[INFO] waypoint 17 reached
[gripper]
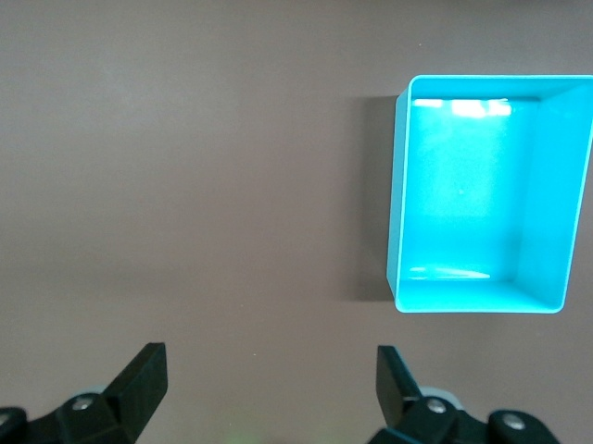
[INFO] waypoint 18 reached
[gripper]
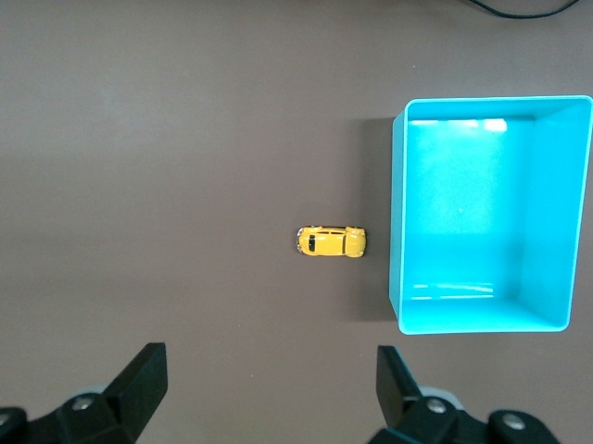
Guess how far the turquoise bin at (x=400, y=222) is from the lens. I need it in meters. 0.493 metres
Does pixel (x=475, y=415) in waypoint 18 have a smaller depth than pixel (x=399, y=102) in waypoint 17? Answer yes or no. no
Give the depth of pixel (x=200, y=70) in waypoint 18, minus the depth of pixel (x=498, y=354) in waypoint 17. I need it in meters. -0.087 metres
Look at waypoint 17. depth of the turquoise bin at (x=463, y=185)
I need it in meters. 0.571 metres
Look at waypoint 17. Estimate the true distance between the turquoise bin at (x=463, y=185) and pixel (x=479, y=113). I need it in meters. 0.111 metres
